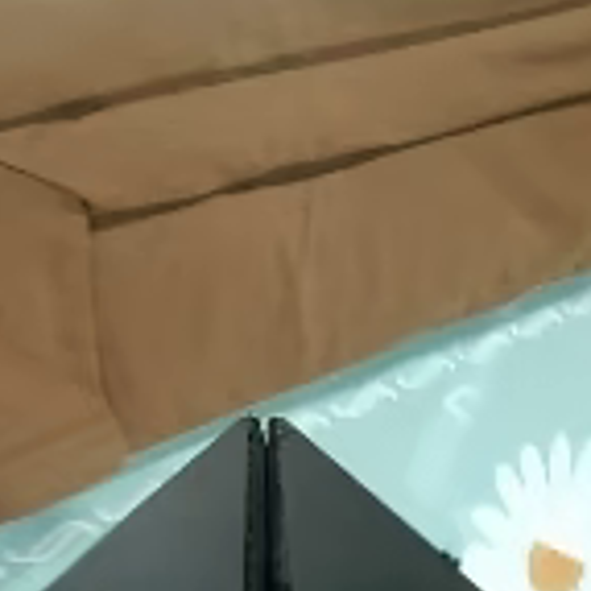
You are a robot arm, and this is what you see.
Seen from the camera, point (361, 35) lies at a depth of 40.9 centimetres.
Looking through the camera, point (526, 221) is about 45.6 centimetres away.
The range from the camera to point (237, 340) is 37.8 centimetres.
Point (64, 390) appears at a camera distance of 34.3 centimetres.
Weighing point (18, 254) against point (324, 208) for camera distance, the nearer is point (18, 254).
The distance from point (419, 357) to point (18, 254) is 17.6 centimetres.
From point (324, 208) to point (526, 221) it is 11.0 centimetres.
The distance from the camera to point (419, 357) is 42.4 centimetres.
